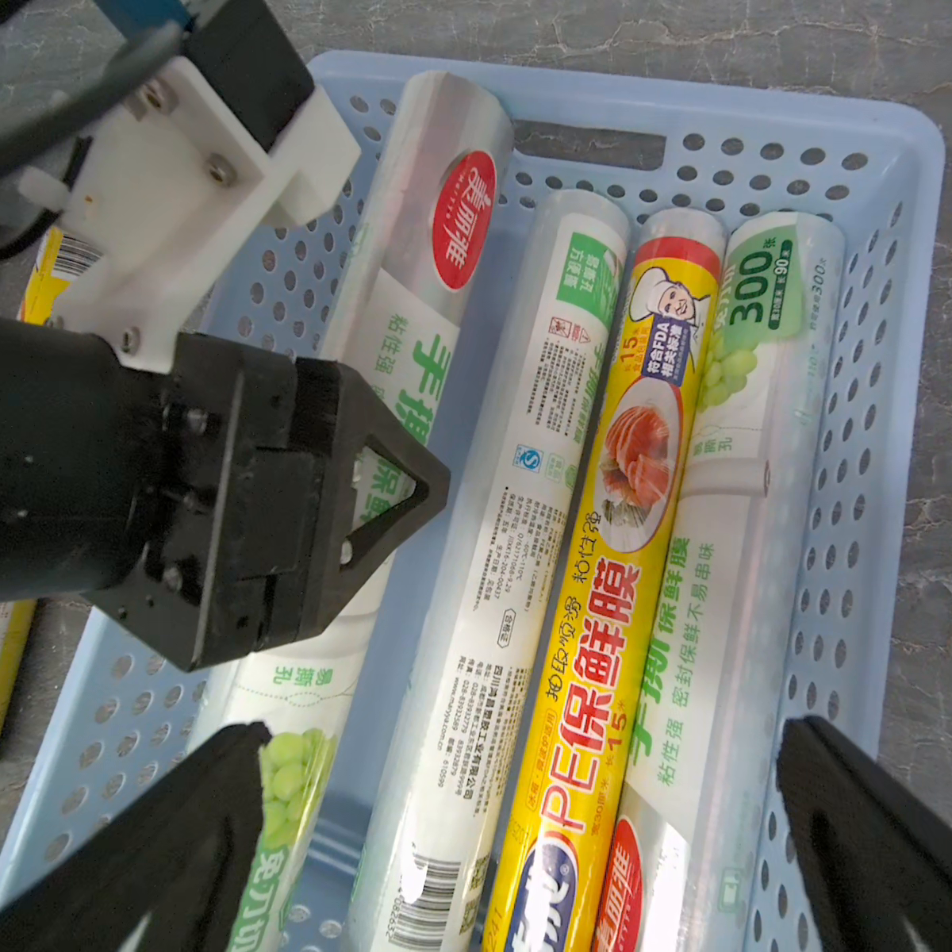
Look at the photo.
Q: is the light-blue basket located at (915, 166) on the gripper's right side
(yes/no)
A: yes
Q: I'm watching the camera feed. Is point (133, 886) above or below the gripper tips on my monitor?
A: below
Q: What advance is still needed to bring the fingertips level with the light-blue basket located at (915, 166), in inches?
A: around 5.9 in
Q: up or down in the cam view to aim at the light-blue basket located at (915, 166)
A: up
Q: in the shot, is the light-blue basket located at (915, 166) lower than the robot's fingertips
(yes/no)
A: no
